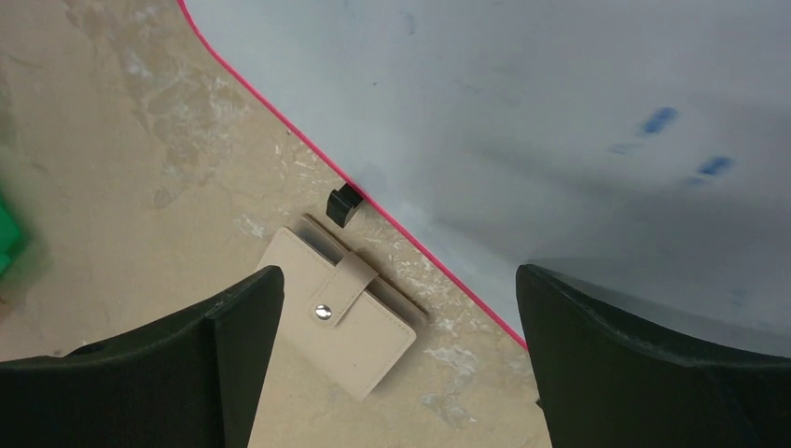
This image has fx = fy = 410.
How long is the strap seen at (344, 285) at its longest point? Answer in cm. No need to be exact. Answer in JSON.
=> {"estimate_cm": 5}
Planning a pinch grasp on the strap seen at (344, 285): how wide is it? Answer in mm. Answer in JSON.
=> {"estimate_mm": 21}
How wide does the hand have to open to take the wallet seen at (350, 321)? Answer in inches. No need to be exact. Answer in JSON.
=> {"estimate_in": 4}
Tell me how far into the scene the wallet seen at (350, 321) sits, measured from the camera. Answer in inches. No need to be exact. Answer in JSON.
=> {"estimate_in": 10}
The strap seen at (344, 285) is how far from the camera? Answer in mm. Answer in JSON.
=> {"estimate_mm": 236}
